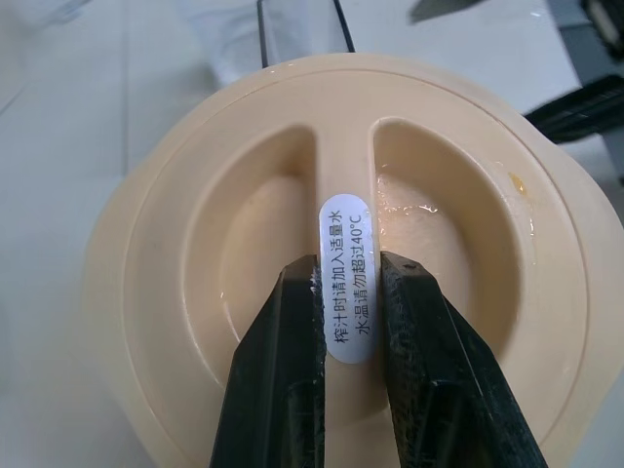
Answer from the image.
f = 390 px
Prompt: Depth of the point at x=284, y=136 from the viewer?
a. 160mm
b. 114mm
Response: b.

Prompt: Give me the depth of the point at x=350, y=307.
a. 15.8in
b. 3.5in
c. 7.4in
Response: b.

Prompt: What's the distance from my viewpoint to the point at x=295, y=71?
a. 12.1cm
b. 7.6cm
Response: a.

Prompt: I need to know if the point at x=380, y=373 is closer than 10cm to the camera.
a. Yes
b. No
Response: a.

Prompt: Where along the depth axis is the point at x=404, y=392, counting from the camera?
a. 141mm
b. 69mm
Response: b.

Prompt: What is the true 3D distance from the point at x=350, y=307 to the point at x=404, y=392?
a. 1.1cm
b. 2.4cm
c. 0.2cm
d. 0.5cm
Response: b.

